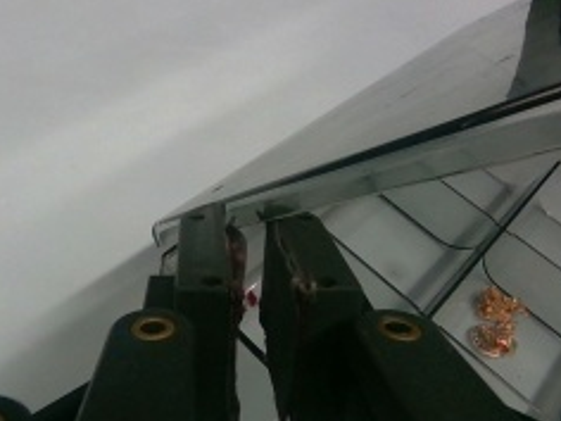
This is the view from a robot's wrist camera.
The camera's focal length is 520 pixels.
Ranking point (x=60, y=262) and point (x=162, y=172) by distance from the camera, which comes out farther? point (x=162, y=172)
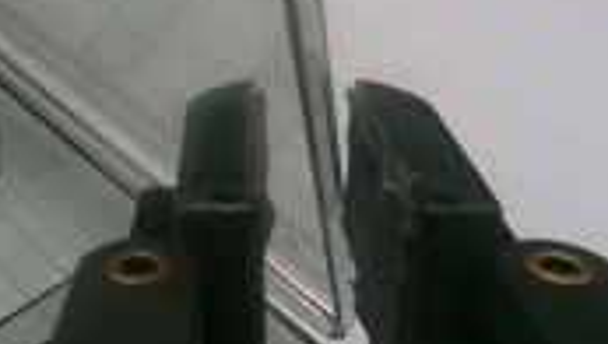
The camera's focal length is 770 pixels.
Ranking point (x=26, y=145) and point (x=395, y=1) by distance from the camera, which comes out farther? point (x=395, y=1)
